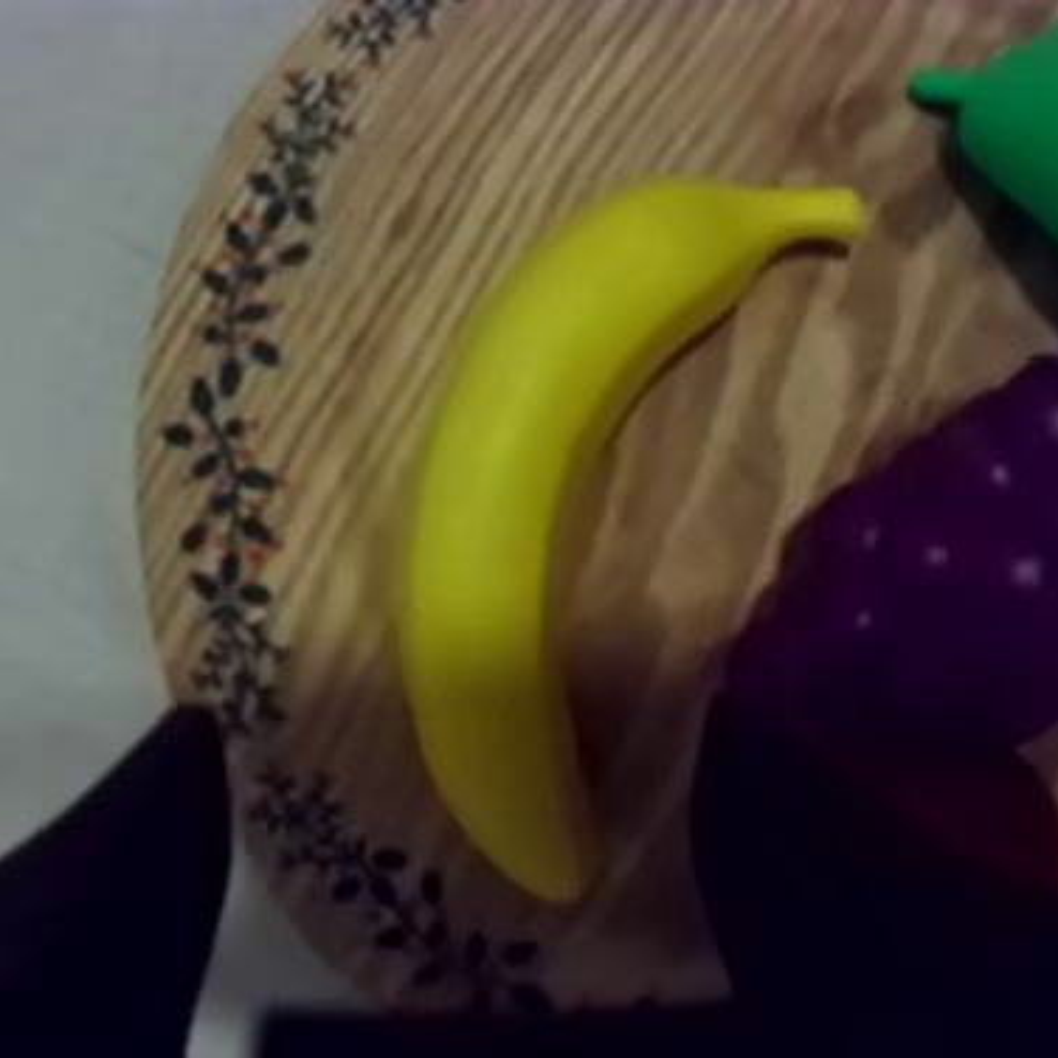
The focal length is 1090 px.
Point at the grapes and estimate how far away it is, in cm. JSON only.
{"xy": [1050, 564], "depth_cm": 16.6}
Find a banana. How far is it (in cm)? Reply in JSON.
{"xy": [533, 536], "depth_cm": 20.9}
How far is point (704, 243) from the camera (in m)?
0.208
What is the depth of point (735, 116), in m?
0.233
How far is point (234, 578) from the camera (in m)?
0.243
